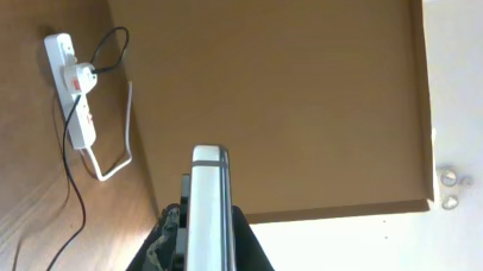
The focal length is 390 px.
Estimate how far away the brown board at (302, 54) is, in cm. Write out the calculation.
Real span ~ 76.8 cm
Opposite edges: (127, 70), (423, 44)
Span in the image = sqrt((423 - 127)**2 + (70 - 44)**2) = 297 px
Depth = focal length * real span / span in the image = 390 * 76.8 / 297 = 100.8 cm
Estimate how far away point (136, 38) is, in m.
1.04
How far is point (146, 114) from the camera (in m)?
1.09
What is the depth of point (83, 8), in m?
0.84
